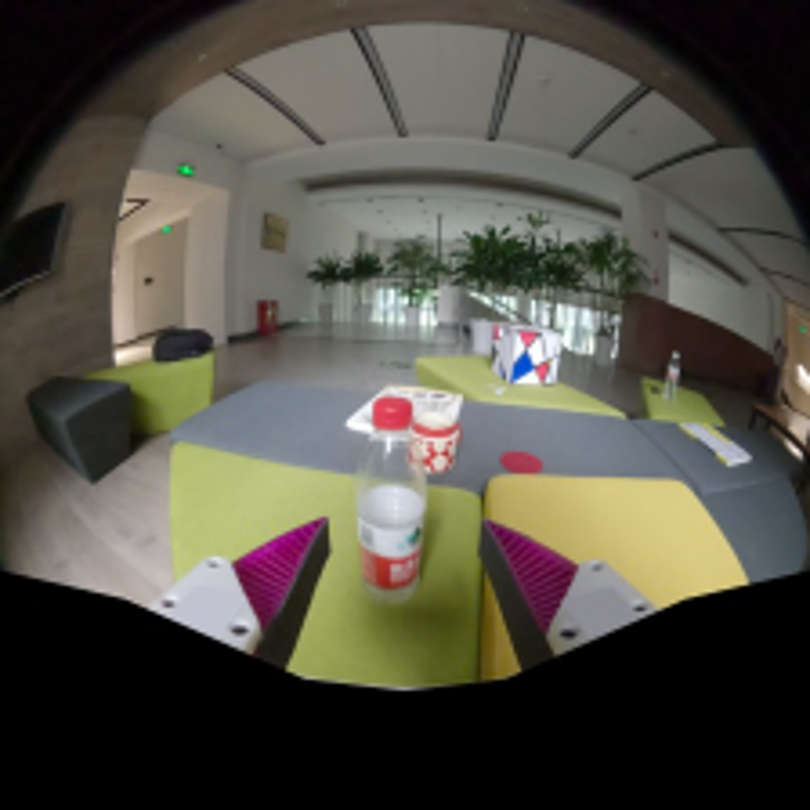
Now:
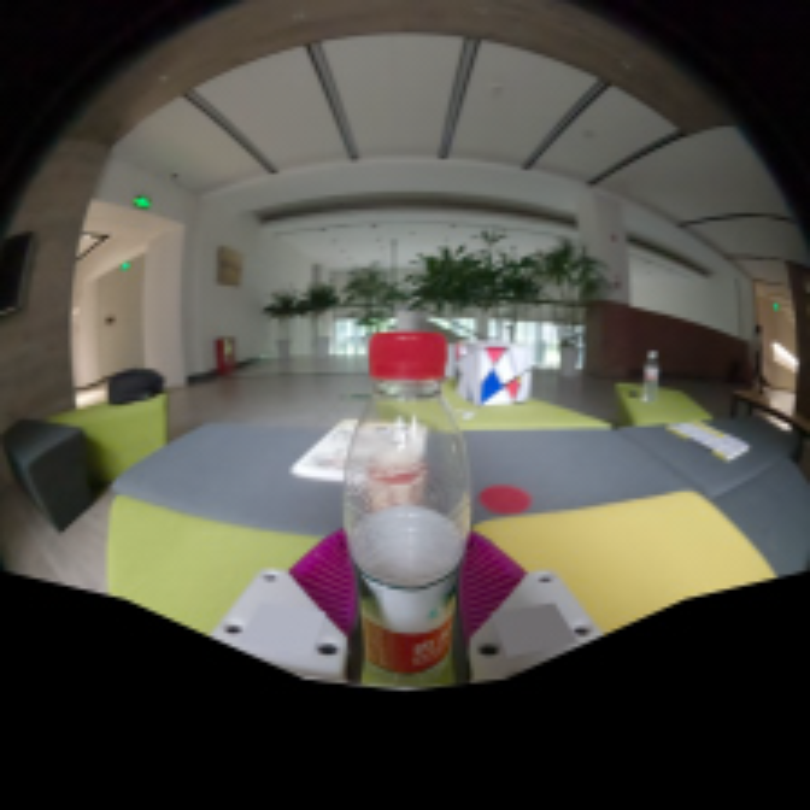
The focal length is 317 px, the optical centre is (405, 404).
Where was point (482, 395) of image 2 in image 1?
[514, 374]
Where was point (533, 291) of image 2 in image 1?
[574, 277]
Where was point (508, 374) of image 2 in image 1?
[539, 357]
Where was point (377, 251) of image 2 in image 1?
[424, 224]
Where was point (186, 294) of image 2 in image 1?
[230, 257]
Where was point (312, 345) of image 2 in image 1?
[354, 311]
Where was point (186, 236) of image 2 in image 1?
[231, 202]
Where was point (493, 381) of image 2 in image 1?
[525, 362]
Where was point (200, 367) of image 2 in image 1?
[242, 327]
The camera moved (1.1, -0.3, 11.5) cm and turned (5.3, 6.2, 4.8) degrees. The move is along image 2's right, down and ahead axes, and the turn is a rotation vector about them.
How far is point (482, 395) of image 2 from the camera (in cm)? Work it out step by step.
Match in image 1: (514, 374)
Lens distortion: small
Without the rotation = (514, 374) rotated by (-5.3, -6.2, -4.8) degrees = (475, 397)
Parallax in x = 475 - 482 = -7 px, too small to triangulate
Estimated depth ~ 106.0 cm
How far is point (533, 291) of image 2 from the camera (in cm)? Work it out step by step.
Match in image 1: (574, 277)
Lens distortion: too large to triangulate
Estimated depth ~ 373.9 cm
